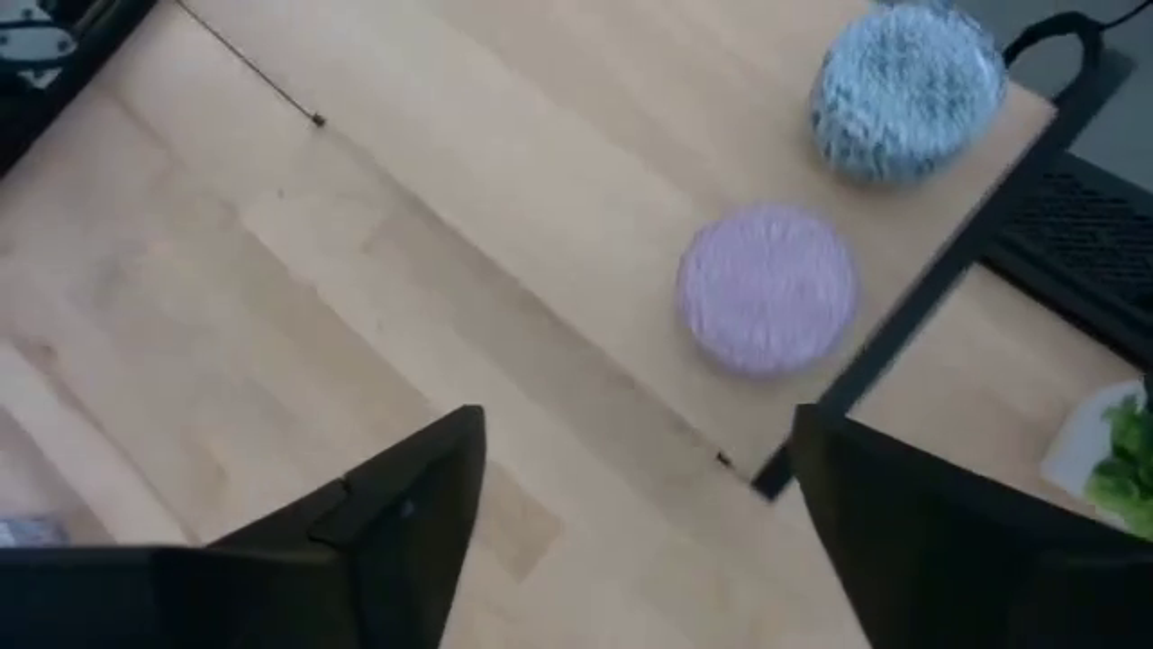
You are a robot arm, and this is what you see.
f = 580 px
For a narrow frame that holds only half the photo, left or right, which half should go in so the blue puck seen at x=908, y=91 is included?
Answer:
Right
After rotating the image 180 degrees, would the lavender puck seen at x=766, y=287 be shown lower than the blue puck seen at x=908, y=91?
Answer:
No
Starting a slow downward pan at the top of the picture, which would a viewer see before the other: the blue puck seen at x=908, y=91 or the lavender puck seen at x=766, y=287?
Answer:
The blue puck
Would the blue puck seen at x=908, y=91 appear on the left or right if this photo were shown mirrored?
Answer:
Left
